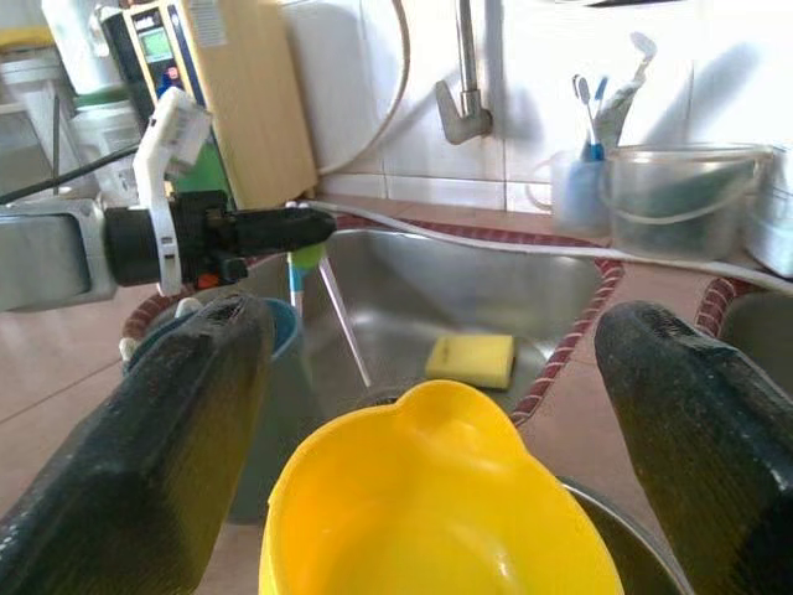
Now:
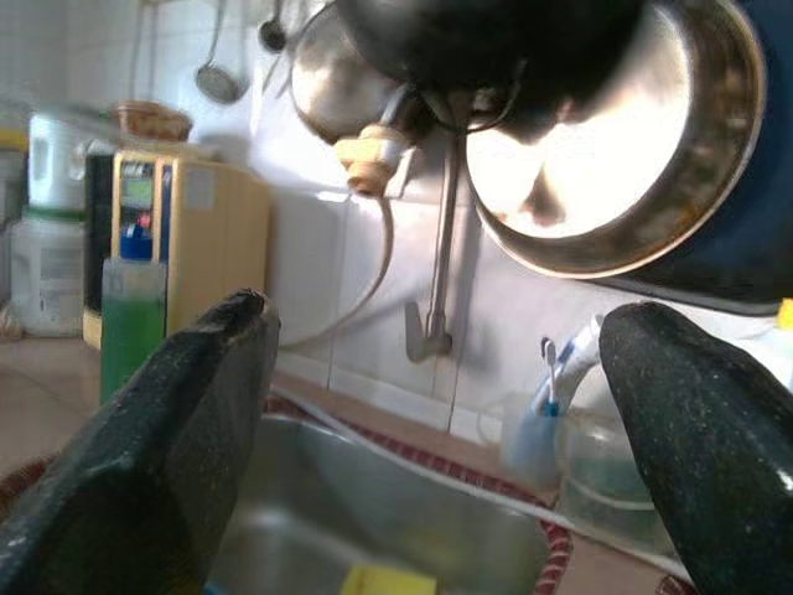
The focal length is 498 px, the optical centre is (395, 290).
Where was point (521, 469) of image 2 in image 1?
[573, 220]
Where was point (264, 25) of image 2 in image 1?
out of view
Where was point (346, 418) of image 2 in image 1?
[406, 217]
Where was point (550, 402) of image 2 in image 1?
[593, 144]
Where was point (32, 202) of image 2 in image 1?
[78, 91]
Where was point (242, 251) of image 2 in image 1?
[271, 81]
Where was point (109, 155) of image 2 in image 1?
[119, 13]
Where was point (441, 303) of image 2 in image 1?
[472, 76]
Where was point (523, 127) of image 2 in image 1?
out of view
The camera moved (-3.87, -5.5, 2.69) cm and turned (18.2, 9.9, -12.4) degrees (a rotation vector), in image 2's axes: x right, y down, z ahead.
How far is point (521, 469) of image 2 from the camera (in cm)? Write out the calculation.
In image 1: (573, 220)
Lens distortion: small
Without the rotation = (573, 220) rotated by (-18.2, -9.9, 12.4) degrees = (476, 408)
Shift in y = 408 - 469 = -61 px
Pixels from centre = 408 - 290 = 118 px
Depth = (focal length * move down - pixels from centre * move ahead) / shift = (498 * (-5.5) - 118 * 2.69) / (-61) = (-2739 - 317.42) / (-61) = -3056.42 / (-61) = 50.1 cm
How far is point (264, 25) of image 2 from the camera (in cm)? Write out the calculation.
In image 1: out of view, so can't triangulate
Depth ~ 74.6 cm
